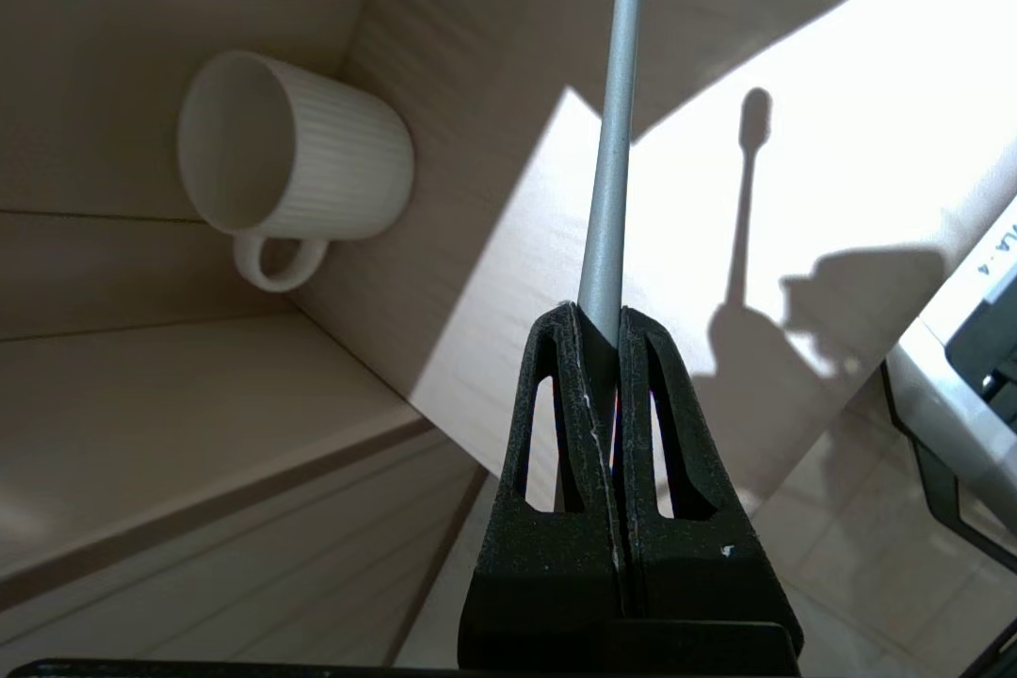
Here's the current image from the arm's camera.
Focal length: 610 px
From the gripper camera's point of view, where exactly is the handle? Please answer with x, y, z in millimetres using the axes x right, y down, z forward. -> (-152, -41, 367)
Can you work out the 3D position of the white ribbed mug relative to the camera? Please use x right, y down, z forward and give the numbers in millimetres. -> (-147, -122, 332)
